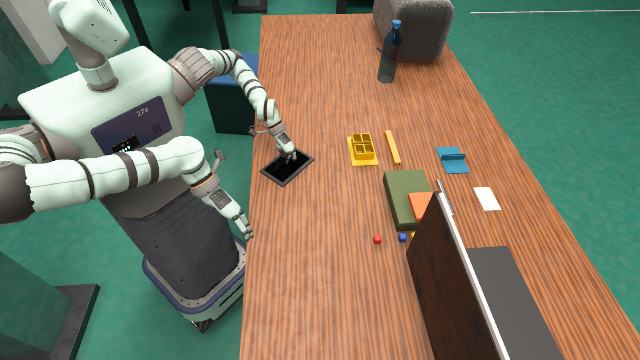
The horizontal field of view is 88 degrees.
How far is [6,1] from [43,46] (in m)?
0.399

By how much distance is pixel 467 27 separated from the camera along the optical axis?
3709 millimetres

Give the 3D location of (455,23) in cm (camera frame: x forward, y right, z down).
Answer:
(376.7, 154.1, -177.9)

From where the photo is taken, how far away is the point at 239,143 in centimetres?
243.1

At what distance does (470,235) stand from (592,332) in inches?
14.88

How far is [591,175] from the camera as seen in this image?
2.301 metres

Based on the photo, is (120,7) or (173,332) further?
(120,7)

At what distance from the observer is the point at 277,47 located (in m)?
1.802

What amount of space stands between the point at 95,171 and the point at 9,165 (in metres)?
0.104

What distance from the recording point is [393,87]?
158.3cm

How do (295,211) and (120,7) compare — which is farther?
(120,7)

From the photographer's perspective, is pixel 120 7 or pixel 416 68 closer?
pixel 416 68

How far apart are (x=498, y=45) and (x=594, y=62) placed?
90.5cm

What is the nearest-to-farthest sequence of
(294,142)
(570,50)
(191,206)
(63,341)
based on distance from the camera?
(191,206)
(294,142)
(63,341)
(570,50)

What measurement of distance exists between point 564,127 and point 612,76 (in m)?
1.107

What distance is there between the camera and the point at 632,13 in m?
4.045

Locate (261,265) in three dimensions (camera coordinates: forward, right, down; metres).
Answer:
(0.981, -0.173, 0.253)

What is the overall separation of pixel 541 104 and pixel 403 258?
258.9cm

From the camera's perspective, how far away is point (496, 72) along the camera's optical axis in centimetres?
312.4

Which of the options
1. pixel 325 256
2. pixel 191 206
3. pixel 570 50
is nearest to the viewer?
pixel 325 256

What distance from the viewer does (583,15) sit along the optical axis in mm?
3978

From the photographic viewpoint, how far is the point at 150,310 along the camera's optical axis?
1649 mm

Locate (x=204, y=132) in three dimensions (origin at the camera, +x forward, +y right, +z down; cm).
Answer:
(249.9, -87.1, -35.8)
